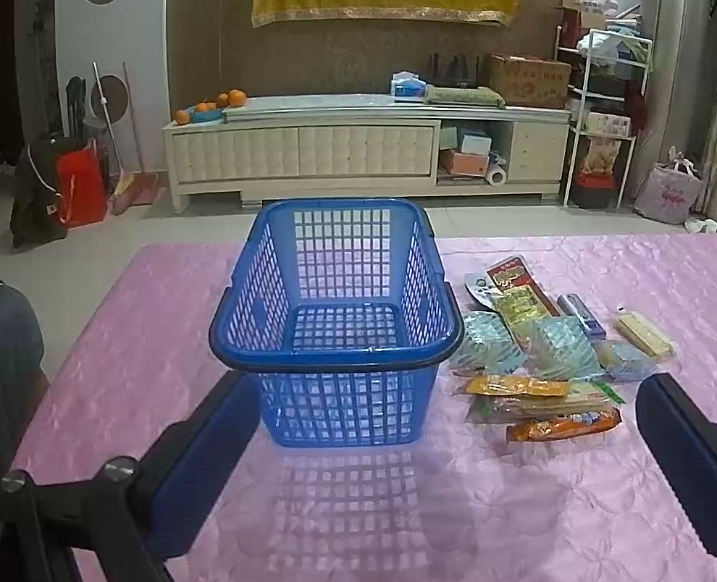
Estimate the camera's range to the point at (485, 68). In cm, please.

172.8 centimeters

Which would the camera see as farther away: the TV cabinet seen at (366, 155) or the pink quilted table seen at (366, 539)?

The TV cabinet

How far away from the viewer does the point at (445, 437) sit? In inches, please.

14.1 inches

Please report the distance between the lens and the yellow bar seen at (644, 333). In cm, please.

42.9 centimeters

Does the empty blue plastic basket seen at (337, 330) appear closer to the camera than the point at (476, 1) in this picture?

Yes

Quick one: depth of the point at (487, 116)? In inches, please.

60.8 inches

